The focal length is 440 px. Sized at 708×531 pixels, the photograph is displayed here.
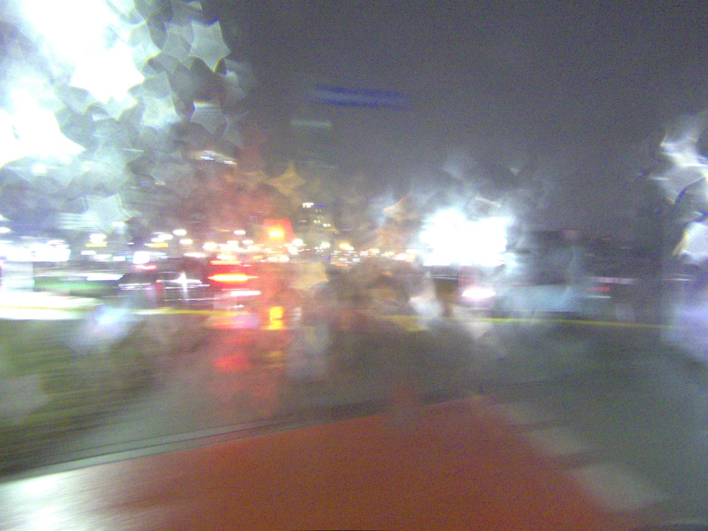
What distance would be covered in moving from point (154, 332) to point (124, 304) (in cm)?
560

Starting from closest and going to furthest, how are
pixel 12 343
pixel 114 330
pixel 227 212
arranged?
pixel 12 343 < pixel 114 330 < pixel 227 212

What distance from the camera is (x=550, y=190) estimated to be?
18.9 metres

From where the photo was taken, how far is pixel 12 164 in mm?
11067

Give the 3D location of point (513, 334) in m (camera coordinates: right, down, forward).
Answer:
(2.78, 1.17, 7.66)

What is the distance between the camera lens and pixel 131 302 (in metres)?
12.0

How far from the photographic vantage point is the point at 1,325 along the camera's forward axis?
7.10 m

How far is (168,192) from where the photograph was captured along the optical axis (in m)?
18.5

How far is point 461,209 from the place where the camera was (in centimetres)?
1054

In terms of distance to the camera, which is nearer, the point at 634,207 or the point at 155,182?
the point at 155,182

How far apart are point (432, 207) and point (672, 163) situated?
410 inches

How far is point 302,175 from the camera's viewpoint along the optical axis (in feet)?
17.1

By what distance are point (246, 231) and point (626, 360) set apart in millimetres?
51401

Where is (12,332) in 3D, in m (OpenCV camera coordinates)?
(-5.31, 1.01, 6.66)

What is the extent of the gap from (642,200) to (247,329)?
4274 cm

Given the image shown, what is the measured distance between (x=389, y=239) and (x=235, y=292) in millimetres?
7587

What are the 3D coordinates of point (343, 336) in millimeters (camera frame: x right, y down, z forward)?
(-198, 1240, 7849)

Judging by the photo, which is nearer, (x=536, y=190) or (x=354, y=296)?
(x=354, y=296)

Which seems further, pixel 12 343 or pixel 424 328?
pixel 424 328

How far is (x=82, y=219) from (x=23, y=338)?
31731 mm

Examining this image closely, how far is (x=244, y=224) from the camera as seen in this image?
57.7 metres

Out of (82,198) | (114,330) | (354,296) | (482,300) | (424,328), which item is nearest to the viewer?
(114,330)

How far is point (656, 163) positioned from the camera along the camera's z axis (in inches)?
318
